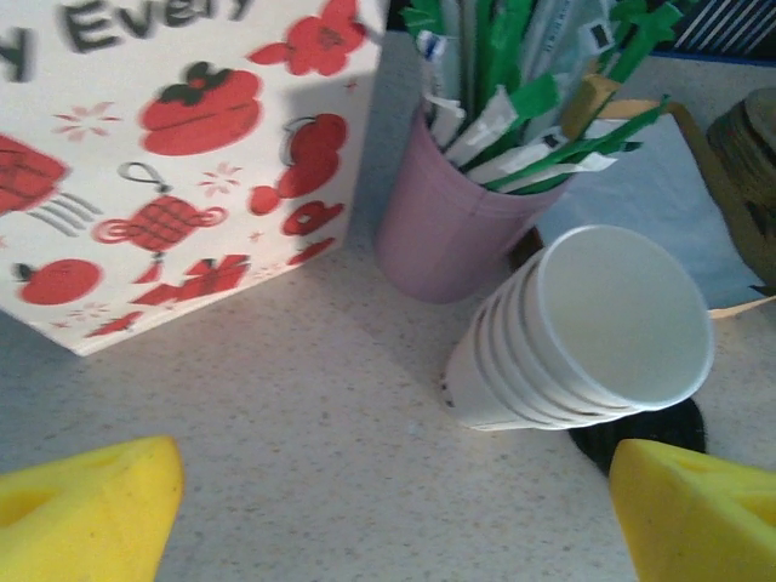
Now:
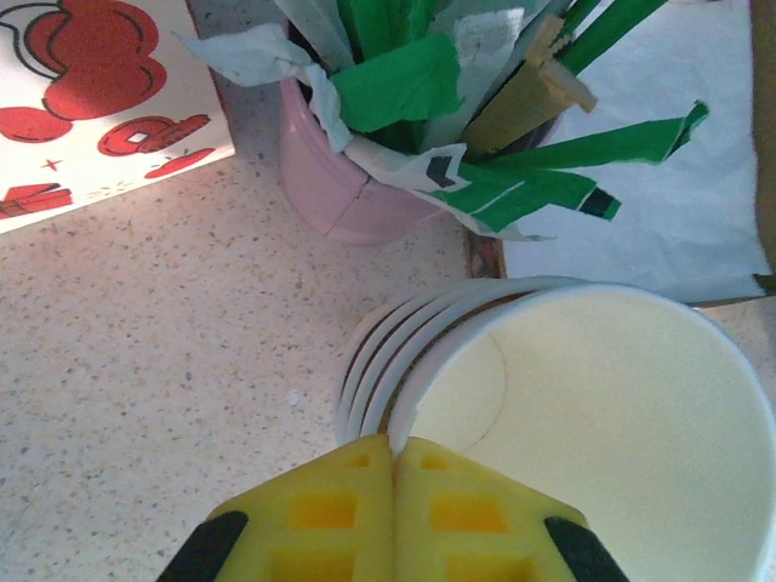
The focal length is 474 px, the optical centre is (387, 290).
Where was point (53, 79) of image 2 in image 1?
[290, 166]
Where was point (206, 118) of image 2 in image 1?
[342, 207]
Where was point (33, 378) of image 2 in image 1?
[204, 425]
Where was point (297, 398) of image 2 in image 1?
[415, 427]
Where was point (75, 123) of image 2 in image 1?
[282, 200]
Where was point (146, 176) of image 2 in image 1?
[289, 262]
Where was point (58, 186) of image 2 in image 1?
[248, 258]
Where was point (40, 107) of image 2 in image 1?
[274, 186]
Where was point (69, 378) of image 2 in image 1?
[232, 423]
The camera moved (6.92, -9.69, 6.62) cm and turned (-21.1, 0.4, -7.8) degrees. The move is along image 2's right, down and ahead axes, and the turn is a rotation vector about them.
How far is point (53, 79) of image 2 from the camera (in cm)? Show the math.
Match in image 1: (290, 166)
Lens distortion: small
With the camera's turn undone = (290, 166) rotated by (21.1, -0.4, 7.8) degrees = (302, -67)
Shift in x = 302 − 53 = 249 px
Pixels from centre = 302 − 387 = -85 px
Depth = (focal length × move right − pixels from centre × move ahead) / shift = (474 × 6.92 − (-85) × 6.62) / 249 = (3280.08 − (-562.7)) / 249 = 3842.78 / 249 = 15.4 cm
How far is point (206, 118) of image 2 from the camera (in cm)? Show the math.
Match in image 1: (342, 207)
Lens distortion: small
With the camera's turn undone = (342, 207) rotated by (21.1, -0.4, 7.8) degrees = (358, -2)
Shift in x = 358 − 206 = 152 px
Pixels from centre = 358 − 387 = -29 px
Depth = (focal length × move right − pixels from centre × move ahead) / shift = (474 × 6.92 − (-29) × 6.62) / 152 = (3280.08 − (-191.98)) / 152 = 3472.06 / 152 = 22.8 cm
